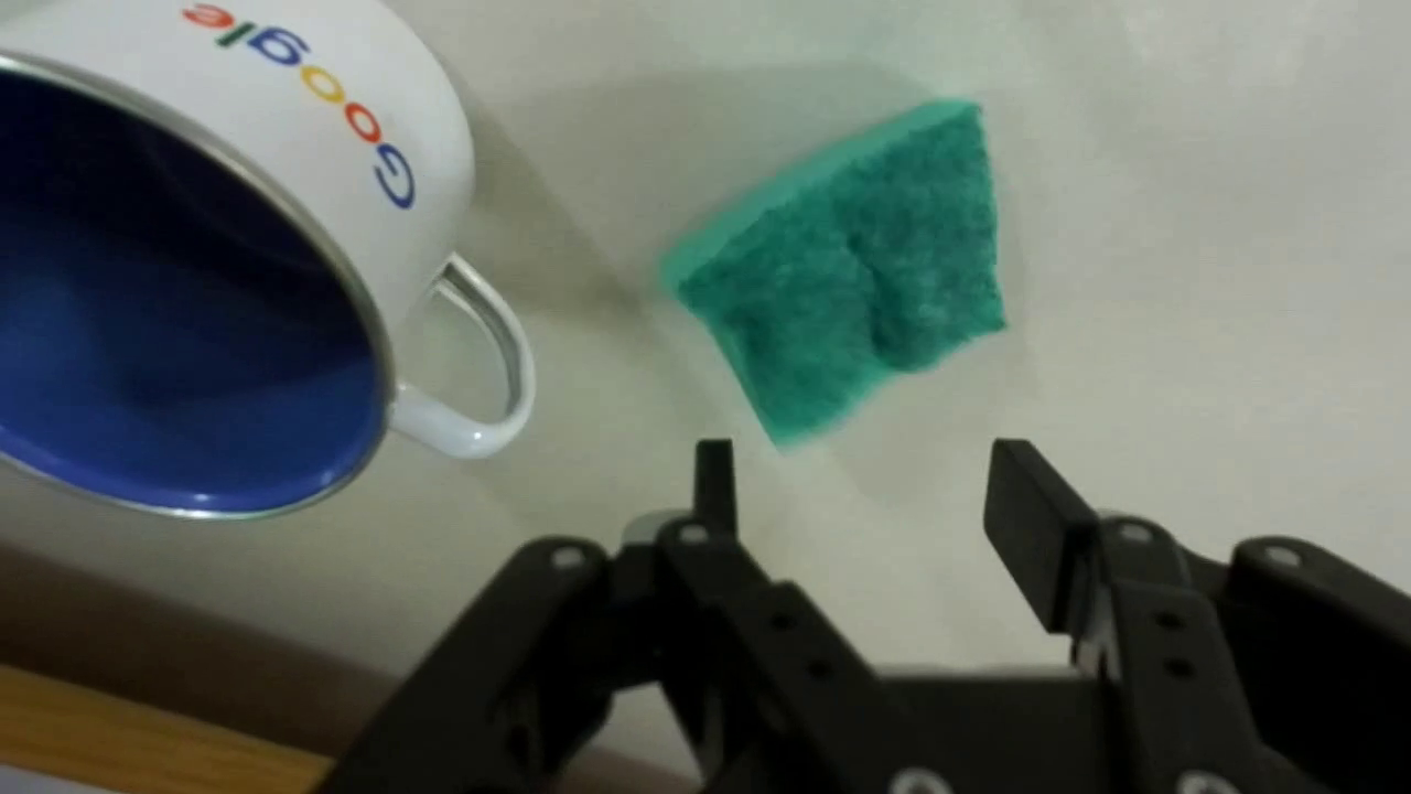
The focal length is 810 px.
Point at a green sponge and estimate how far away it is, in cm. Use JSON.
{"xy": [835, 279], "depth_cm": 22.0}
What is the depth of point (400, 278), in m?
0.146
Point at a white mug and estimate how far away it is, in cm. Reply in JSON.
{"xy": [281, 97], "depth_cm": 13.7}
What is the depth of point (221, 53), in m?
0.136
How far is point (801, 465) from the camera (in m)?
0.281
